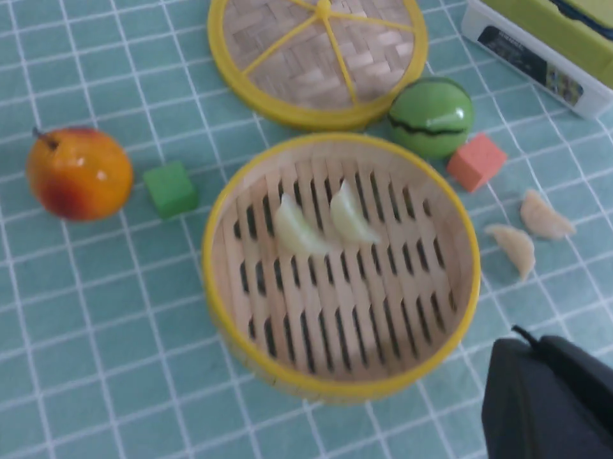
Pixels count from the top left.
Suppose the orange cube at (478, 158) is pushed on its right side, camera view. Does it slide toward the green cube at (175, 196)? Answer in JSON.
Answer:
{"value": "yes"}
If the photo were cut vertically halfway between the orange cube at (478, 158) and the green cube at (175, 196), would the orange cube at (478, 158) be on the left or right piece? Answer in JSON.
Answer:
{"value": "right"}
